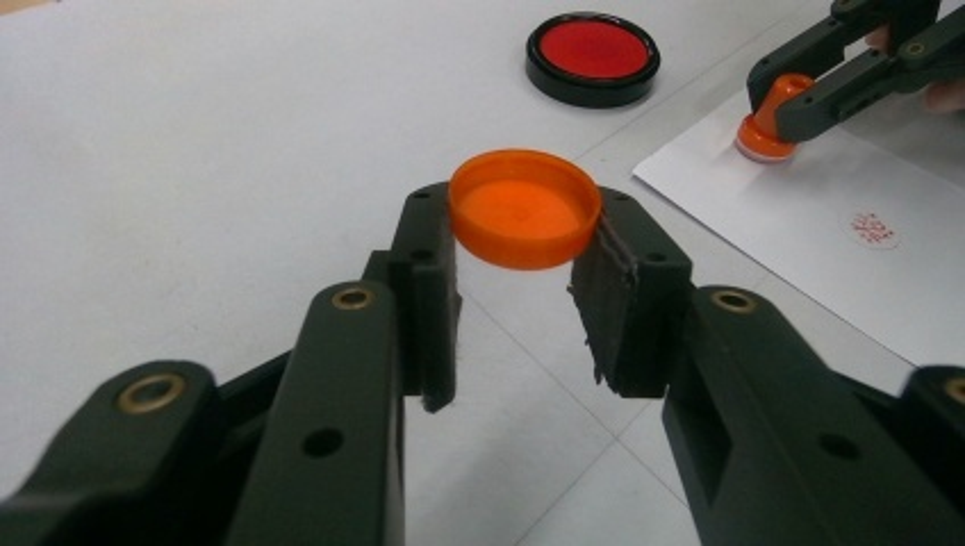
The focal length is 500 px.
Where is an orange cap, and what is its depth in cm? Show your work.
Pixel: (759, 142)
Edges: (761, 159), (784, 76)
Span in the image = sqrt((784 - 761)**2 + (159 - 76)**2) = 86 px
Actual span ~ 3.5 cm
Depth = focal length * actual span / span in the image = 500 * 3.5 / 86 = 20.3 cm
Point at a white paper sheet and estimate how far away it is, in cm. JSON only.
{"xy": [845, 217], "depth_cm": 20.8}
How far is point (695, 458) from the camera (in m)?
0.074
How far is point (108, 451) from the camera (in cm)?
5.1
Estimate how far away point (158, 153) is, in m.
0.218
